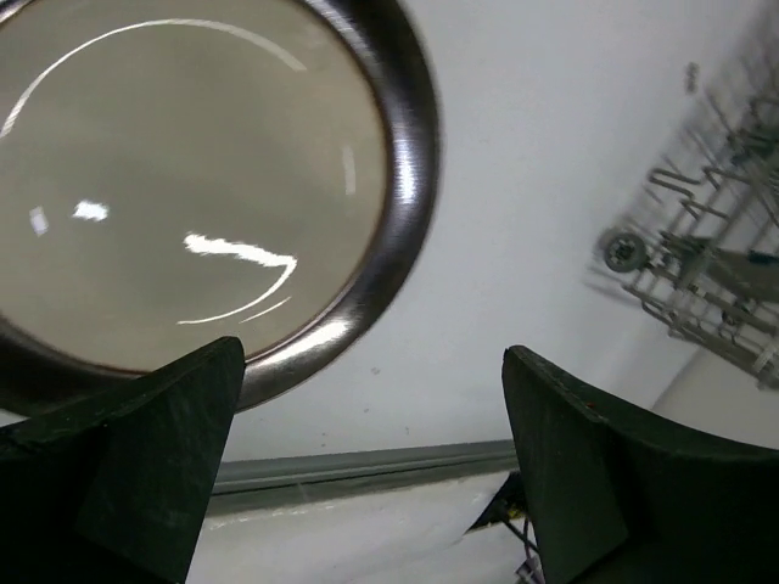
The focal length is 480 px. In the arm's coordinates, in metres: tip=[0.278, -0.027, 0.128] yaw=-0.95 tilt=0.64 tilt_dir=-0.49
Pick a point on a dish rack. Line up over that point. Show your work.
Dish rack: pixel (701, 270)
Going straight down, the gripper lands at: (249, 221)
Offset right in the image ~ 0.321 m
Offset up in the image ~ -0.096 m
Image right, in the arm's axes = (cos(yaw), sin(yaw)) = (cos(-0.95), sin(-0.95)) = (0.582, -0.813)
Image up, in the arm's axes = (-sin(yaw), cos(yaw)) = (0.813, 0.582)
Move = offset right * image right + offset up * image up = 0.321 * (0.582, -0.813) + (-0.096) * (0.813, 0.582) = (0.109, -0.317) m
Target = tip + move = (0.278, -0.027) + (0.109, -0.317) = (0.387, -0.344) m
Length of the move = sqrt(0.109**2 + (-0.317)**2) = 0.335 m
Lined up before the move (within 0.02 m)? 0.335 >= 0.02, so no
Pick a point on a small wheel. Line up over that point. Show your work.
Small wheel: pixel (626, 254)
Going straight down, the gripper lands at: (249, 221)
Offset right in the image ~ 0.310 m
Offset up in the image ~ -0.106 m
Image right, in the arm's axes = (cos(yaw), sin(yaw)) = (cos(-0.95), sin(-0.95)) = (0.582, -0.813)
Image up, in the arm's axes = (-sin(yaw), cos(yaw)) = (0.813, 0.582)
Move = offset right * image right + offset up * image up = 0.310 * (0.582, -0.813) + (-0.106) * (0.813, 0.582) = (0.094, -0.314) m
Target = tip + move = (0.278, -0.027) + (0.094, -0.314) = (0.372, -0.341) m
Length of the move = sqrt(0.094**2 + (-0.314)**2) = 0.328 m
Lined up before the move (within 0.02 m)? 0.328 >= 0.02, so no
